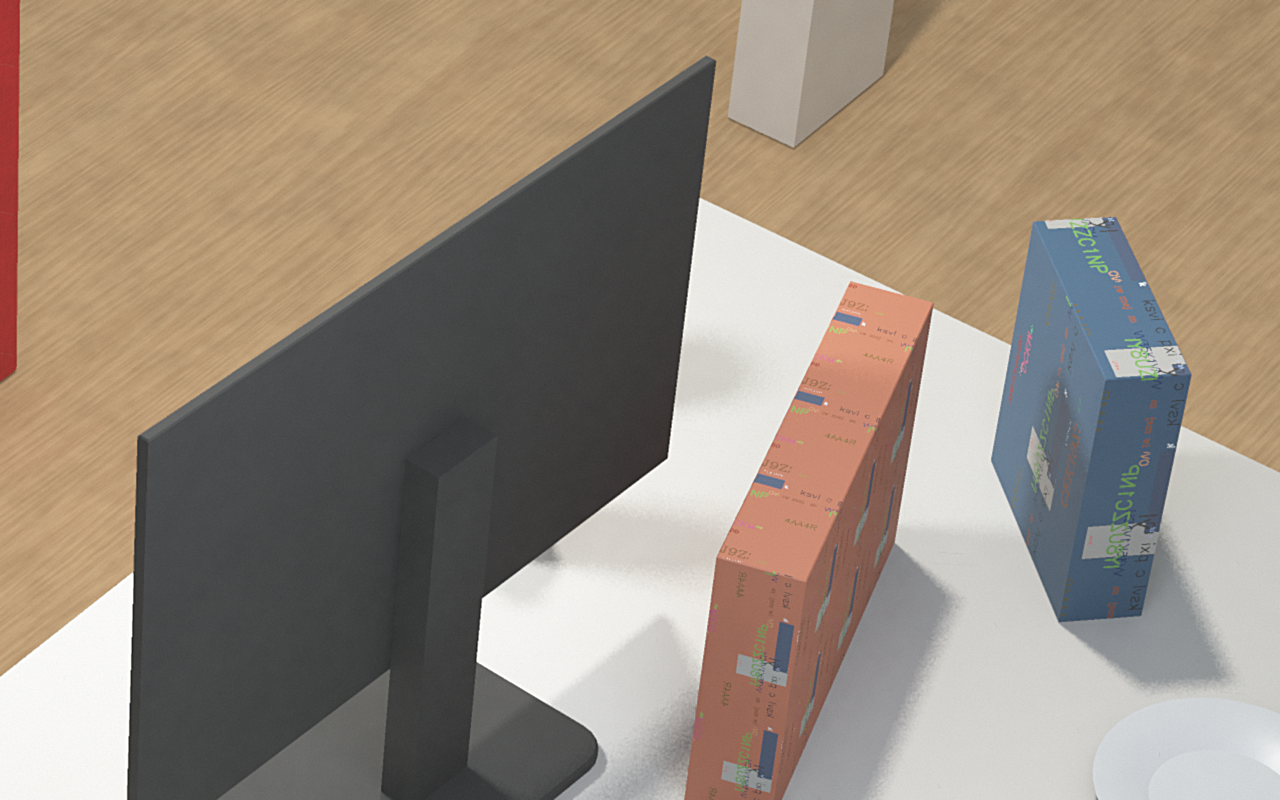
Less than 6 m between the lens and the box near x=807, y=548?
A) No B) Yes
B
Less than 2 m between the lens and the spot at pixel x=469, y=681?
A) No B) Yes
A
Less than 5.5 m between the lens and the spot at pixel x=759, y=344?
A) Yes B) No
A
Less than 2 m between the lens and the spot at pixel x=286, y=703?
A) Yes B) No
B
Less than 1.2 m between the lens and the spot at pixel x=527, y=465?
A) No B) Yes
A
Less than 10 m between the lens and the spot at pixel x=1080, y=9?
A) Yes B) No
A
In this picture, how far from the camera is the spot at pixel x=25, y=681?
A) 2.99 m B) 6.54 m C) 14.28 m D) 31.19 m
A
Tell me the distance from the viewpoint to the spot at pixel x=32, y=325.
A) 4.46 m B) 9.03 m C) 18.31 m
A
